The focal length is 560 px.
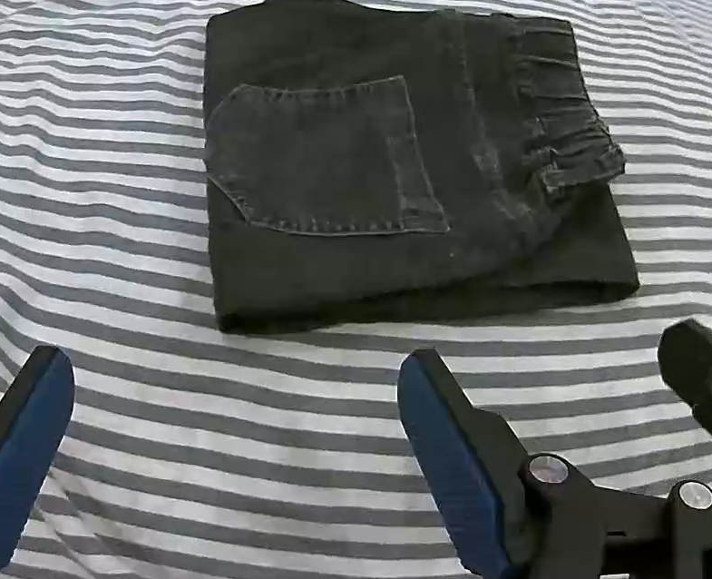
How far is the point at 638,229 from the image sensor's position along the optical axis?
0.341 meters

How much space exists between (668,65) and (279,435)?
18.65 inches

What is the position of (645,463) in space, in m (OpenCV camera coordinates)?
(0.160, 0.097, 0.265)

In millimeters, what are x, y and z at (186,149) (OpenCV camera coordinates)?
(-104, -86, 327)

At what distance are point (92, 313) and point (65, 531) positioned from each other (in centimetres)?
11.6

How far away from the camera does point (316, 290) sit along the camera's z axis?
281 millimetres

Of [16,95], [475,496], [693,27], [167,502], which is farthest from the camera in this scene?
[693,27]

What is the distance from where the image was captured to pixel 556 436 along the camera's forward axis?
0.268m

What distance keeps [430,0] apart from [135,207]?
1.012 ft

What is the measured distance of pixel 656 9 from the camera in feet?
1.649

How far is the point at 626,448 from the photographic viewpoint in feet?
0.879

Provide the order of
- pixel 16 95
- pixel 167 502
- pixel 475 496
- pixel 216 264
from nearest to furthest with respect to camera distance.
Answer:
1. pixel 475 496
2. pixel 167 502
3. pixel 216 264
4. pixel 16 95

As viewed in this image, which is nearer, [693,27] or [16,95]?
[16,95]

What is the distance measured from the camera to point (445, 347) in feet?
0.935

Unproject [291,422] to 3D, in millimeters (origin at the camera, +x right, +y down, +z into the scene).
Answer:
(-28, 62, 256)

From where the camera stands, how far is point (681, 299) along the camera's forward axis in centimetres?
32.0

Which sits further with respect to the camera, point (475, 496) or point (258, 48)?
point (258, 48)

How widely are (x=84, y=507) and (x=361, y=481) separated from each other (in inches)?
4.99

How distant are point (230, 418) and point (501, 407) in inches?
5.18

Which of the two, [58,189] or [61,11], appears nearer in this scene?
[58,189]

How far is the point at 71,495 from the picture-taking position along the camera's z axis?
0.735ft

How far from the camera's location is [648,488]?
0.259 metres

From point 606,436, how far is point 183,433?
21.4cm
